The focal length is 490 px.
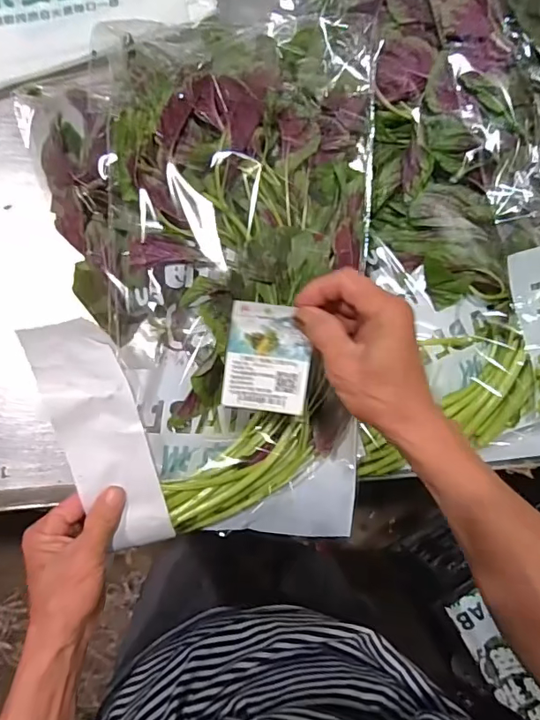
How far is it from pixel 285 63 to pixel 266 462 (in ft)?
1.182

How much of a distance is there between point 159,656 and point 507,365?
15.63 inches

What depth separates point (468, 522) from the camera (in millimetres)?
309

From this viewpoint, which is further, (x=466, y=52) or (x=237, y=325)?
(x=466, y=52)

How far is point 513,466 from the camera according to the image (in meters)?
0.508

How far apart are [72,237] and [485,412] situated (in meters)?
0.415

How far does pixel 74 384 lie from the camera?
14.77 inches

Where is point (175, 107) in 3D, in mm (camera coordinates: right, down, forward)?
(-77, -206, 403)

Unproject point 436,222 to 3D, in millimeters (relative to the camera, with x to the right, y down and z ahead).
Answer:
(151, -125, 450)

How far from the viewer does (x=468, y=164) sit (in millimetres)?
434

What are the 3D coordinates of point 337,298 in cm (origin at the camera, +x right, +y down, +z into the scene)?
(4.5, -4.1, 33.1)

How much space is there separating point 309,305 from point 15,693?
0.324 meters

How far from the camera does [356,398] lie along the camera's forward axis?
316 mm

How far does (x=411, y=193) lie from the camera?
45.5 centimetres

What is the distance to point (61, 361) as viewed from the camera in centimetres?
39.4

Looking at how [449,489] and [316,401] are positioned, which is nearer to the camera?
[449,489]

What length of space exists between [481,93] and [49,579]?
51.5cm

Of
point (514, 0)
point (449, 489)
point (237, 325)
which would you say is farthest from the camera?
point (514, 0)

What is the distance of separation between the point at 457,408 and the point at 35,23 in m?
0.554

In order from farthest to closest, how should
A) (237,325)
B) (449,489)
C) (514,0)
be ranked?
(514,0) > (237,325) > (449,489)

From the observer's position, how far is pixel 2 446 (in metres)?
0.472

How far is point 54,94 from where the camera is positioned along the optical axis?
0.480 metres
